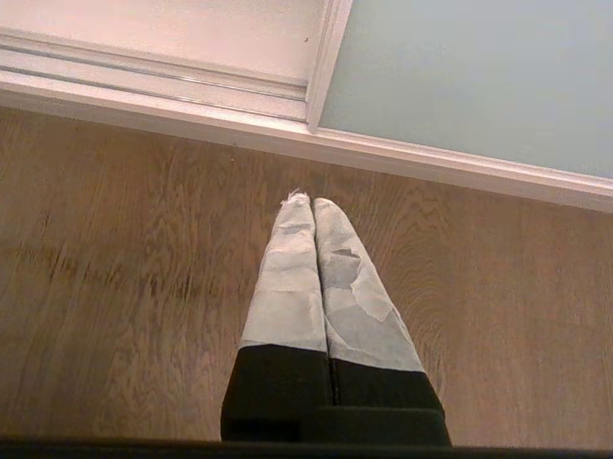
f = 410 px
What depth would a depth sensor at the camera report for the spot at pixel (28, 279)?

645 mm

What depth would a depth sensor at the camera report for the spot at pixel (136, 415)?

612 mm

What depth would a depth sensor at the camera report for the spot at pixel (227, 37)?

738 mm

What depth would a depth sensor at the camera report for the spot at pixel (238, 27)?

747 mm

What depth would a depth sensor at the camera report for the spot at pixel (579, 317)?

769 mm

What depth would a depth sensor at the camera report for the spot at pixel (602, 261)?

810 mm

